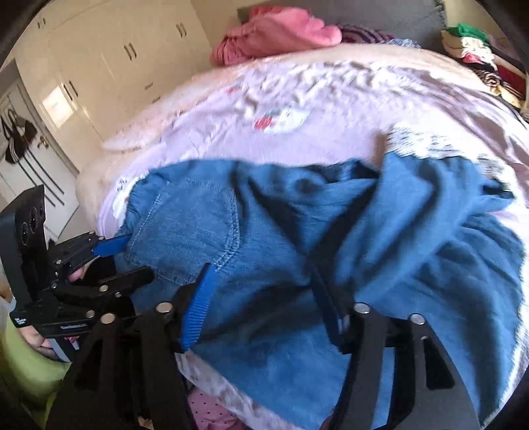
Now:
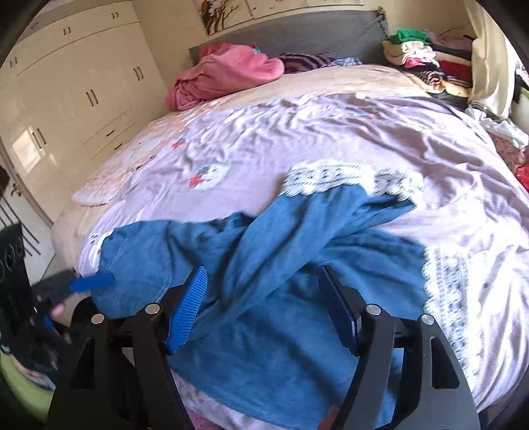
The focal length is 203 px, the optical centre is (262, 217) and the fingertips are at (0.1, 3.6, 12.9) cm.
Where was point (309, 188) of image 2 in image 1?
[421, 151]
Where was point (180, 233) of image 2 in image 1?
[261, 177]
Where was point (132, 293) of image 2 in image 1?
[173, 261]
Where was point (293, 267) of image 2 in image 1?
[436, 244]
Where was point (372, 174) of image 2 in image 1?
[473, 155]
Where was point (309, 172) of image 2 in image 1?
[416, 134]
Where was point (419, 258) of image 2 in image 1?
[519, 256]
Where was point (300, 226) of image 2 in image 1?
[440, 193]
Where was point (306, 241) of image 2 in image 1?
[448, 214]
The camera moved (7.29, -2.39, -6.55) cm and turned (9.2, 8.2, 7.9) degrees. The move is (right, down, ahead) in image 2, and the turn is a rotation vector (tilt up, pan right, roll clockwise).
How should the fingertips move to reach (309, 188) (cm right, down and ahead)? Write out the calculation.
In image 1: (421, 151)
Lens distortion: too large to triangulate
Estimated depth ≈ 25.1 cm
Right of the camera ≈ 6.0 cm
Down from the camera ≈ -3.6 cm
Offset = (right, down, depth) - fingertips = (6.0, -3.6, 25.1) - (0.1, 3.6, 12.9) = (5.9, -7.2, 12.2) cm
Would the fingertips close on that exact spot? no
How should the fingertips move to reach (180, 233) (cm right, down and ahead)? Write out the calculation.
In image 1: (261, 177)
Lens distortion: too large to triangulate
Estimated depth ≈ 24.0 cm
Right of the camera ≈ -10.3 cm
Down from the camera ≈ 2.0 cm
Offset = (right, down, depth) - fingertips = (-10.3, 2.0, 24.0) - (0.1, 3.6, 12.9) = (-10.4, -1.6, 11.1) cm
Would the fingertips close on that exact spot? no
